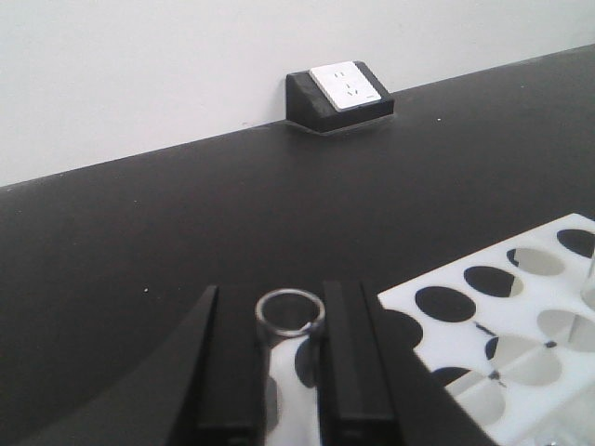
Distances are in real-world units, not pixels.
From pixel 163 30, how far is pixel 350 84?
28.0 centimetres

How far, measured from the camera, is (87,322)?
0.321 meters

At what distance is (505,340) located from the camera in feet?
0.547

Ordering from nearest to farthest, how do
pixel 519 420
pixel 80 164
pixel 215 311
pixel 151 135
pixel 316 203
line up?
pixel 215 311
pixel 519 420
pixel 316 203
pixel 80 164
pixel 151 135

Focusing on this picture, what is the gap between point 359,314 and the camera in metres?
0.109

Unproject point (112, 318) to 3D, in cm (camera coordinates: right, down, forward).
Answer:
(-12.3, 8.1, 32.4)

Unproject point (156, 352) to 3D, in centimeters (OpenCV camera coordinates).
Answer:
(-2.5, 2.9, 9.0)

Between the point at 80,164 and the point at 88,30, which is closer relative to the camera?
the point at 88,30

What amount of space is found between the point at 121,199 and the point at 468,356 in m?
0.406

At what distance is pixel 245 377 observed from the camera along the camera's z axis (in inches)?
3.57

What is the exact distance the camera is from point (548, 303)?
0.184 m

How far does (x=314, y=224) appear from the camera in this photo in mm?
433

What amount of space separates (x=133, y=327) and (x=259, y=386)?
250mm

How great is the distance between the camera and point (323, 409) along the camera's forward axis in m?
0.088

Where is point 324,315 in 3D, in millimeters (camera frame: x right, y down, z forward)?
(9, 28, 112)

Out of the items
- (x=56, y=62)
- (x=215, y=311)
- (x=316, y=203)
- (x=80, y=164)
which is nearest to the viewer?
(x=215, y=311)

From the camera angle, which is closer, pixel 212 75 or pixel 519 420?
pixel 519 420

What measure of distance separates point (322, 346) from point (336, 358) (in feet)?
0.033

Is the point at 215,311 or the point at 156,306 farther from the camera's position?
the point at 156,306

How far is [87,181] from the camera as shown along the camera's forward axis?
0.524 meters

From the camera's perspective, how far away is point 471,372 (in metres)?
0.155

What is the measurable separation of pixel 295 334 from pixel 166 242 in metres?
0.325

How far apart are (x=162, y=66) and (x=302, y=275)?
35.0 centimetres
